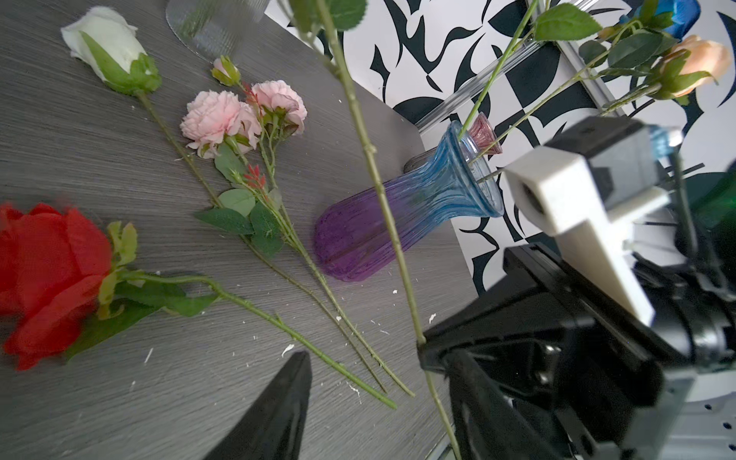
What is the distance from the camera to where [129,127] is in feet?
0.78

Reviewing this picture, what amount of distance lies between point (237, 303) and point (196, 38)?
304 millimetres

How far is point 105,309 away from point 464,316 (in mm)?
226

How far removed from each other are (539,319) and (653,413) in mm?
50

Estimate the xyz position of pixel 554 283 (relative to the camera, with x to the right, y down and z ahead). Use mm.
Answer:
(100, 34, 146)

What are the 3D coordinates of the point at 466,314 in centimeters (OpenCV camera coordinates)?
(5.3, 5.3, 15.4)

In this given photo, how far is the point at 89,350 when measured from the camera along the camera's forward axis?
6.72 inches

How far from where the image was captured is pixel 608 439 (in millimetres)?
121

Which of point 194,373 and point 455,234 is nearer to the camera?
point 194,373

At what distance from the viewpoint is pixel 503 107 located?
2.579 feet

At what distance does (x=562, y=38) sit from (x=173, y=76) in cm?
38.8

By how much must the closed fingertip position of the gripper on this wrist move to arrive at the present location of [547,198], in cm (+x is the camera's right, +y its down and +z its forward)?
(7.2, -5.9, 1.3)

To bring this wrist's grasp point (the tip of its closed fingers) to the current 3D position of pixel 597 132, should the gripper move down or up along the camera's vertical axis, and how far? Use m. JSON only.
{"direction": "up", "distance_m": 0.085}

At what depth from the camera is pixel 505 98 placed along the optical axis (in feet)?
2.58

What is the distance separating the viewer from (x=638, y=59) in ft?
0.90

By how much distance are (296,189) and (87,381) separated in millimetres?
253

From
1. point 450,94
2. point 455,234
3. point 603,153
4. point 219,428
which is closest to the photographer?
point 603,153

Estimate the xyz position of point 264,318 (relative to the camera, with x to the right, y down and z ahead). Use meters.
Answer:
(-0.115, 0.094, 0.262)

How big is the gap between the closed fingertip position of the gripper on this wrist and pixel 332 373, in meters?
0.24

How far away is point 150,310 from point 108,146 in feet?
0.48

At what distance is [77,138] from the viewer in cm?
20.7

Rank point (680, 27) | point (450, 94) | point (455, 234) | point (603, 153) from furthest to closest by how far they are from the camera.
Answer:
point (450, 94)
point (455, 234)
point (680, 27)
point (603, 153)

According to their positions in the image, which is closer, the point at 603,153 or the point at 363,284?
the point at 603,153

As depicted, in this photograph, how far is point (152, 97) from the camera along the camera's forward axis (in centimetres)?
26.3

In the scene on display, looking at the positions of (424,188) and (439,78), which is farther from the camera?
(439,78)

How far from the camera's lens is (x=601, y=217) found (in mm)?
108

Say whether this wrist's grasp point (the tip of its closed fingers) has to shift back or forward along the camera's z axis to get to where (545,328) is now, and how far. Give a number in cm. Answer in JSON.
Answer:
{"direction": "forward", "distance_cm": 3.5}
